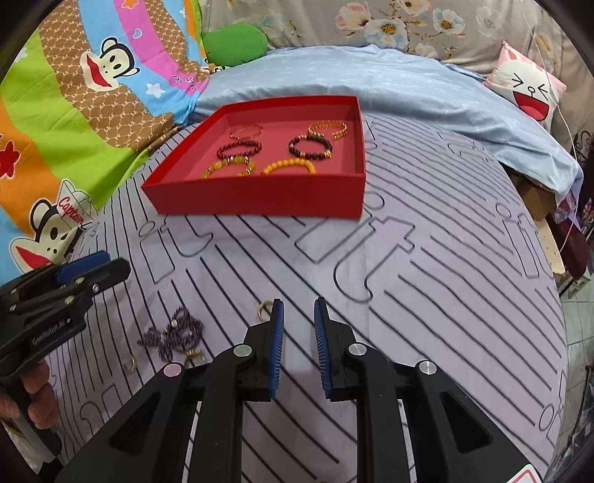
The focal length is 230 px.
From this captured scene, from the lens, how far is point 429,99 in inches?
14.19

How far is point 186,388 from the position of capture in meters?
0.06

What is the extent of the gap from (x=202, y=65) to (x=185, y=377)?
992 millimetres

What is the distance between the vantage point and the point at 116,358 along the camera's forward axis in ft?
0.49

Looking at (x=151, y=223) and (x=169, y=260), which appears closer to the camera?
(x=169, y=260)

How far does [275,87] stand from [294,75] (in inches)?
4.23

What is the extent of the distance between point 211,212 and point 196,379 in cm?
19.4

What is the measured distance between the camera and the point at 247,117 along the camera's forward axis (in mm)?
361

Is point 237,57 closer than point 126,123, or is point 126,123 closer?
point 126,123

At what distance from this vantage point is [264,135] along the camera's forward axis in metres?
0.33

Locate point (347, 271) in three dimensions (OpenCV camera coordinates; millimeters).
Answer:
(39, 17, 179)

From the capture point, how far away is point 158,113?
1.416 feet

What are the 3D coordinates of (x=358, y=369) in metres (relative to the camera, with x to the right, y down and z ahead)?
(0.021, 0.043, 0.072)

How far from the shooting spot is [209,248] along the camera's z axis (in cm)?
20.9

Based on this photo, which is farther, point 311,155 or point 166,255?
point 311,155

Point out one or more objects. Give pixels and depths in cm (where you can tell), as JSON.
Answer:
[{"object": "ring", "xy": [264, 310]}, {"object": "striped bedspread", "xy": [446, 259], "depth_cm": 17.0}, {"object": "blue quilt", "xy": [371, 85], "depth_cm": 39.2}]

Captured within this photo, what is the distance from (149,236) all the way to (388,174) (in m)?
0.29

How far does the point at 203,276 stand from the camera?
192mm
